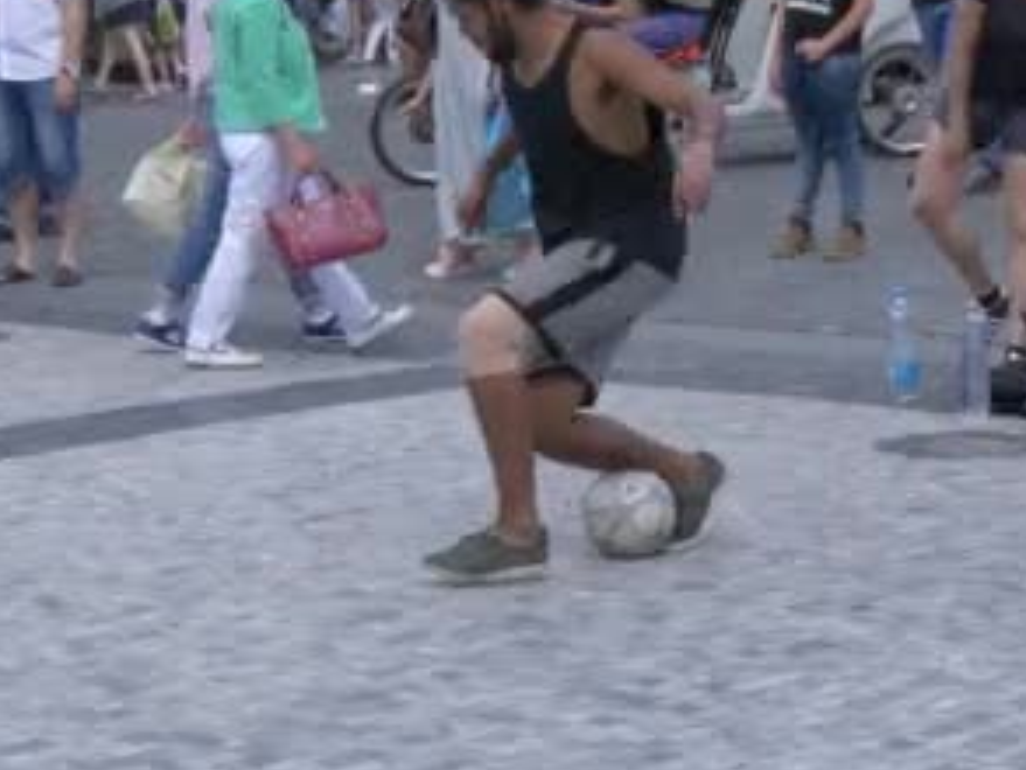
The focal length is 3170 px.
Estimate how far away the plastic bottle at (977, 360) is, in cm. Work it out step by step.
Opposite edges: (975, 303), (974, 417)
Actual size ≈ 34.8 cm
Size in pixels = sqrt((975 - 974)^2 + (417 - 303)^2) = 114 px
Distance from the camera = focal length * actual size / size in pixels = 3170 * 34.8 / 114 = 967.7 cm
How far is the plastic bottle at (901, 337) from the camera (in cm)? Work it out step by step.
Opposite edges: (903, 286), (903, 403)
Actual size ≈ 36.8 cm
Size in pixels = 403 - 286 = 117 px
Distance from the camera = focal length * actual size / size in pixels = 3170 * 36.8 / 117 = 997.1 cm
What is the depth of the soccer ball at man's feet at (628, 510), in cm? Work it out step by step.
Opposite edges: (581, 515), (676, 515)
Actual size ≈ 22.9 cm
Size in pixels = 676 - 581 = 95 px
Distance from the camera = focal length * actual size / size in pixels = 3170 * 22.9 / 95 = 764.1 cm
